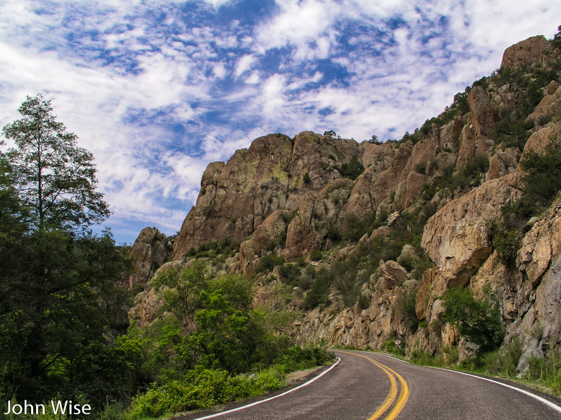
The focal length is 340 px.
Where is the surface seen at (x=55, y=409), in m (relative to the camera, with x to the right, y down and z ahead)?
(-4.77, 4.23, 7.32)

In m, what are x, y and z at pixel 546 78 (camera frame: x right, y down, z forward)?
(32.25, -15.89, 41.45)

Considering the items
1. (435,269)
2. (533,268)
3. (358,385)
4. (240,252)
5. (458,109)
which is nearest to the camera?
(358,385)

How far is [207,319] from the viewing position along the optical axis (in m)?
17.3

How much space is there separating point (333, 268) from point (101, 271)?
39.0 metres

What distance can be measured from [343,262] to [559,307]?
3942 centimetres

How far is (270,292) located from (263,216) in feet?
93.2

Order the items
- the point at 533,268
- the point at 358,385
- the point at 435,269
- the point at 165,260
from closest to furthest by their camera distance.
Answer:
the point at 358,385, the point at 533,268, the point at 435,269, the point at 165,260

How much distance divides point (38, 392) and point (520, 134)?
39913 millimetres

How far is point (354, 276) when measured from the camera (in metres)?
45.8

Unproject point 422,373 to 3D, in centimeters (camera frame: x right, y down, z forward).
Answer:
(542, 622, 1305)

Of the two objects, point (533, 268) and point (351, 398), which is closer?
point (351, 398)

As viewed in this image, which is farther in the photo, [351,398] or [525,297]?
[525,297]

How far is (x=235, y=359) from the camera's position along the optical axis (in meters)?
17.6

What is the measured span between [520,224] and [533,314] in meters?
6.73

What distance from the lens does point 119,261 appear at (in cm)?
1485

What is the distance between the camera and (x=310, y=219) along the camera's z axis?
61626 millimetres

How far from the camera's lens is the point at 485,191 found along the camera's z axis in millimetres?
20572

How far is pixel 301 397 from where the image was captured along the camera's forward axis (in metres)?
7.99

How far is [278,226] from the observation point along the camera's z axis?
6525 cm

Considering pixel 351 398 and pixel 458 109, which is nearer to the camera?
pixel 351 398

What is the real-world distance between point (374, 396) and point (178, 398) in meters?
4.44

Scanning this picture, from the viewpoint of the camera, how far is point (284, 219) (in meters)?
67.3
